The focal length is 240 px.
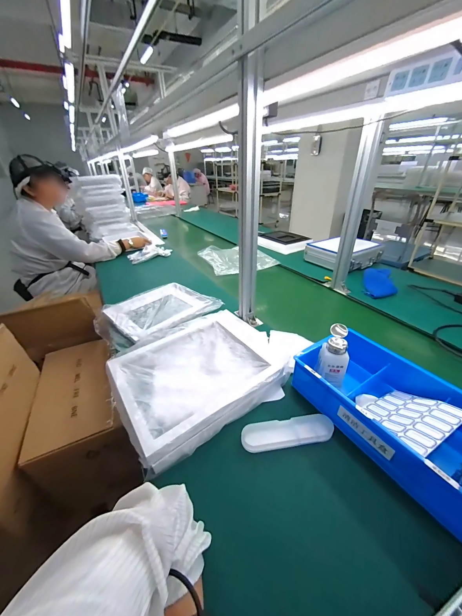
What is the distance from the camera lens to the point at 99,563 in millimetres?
209

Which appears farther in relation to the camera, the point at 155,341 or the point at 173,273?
the point at 173,273

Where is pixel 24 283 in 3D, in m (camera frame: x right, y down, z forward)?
(-1.212, -0.142, 1.385)

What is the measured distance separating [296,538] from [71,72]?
2417mm

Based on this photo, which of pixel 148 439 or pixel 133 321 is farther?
pixel 133 321

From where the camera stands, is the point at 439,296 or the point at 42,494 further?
the point at 439,296

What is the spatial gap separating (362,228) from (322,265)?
72.69 inches

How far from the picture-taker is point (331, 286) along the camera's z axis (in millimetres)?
950

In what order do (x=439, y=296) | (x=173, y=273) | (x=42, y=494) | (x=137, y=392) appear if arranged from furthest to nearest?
(x=173, y=273) > (x=439, y=296) > (x=42, y=494) > (x=137, y=392)

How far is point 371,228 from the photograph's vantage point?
95.83 inches

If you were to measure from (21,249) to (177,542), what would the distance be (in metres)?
1.486

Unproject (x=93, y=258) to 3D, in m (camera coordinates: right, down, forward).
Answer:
(-0.762, -0.274, 1.304)

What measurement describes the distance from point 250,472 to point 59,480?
19.84 inches

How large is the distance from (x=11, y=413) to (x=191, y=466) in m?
0.501

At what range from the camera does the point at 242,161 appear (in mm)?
550

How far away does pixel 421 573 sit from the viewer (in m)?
0.307

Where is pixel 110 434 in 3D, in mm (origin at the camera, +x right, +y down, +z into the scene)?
(-335, 351, 655)

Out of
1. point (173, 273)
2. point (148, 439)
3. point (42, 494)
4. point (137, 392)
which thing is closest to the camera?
point (148, 439)

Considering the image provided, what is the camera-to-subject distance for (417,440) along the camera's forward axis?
37.6 centimetres

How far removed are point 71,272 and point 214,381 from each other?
4.406ft

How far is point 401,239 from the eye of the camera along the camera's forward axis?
2.331 m

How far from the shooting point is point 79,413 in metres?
0.637

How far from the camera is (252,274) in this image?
700 millimetres
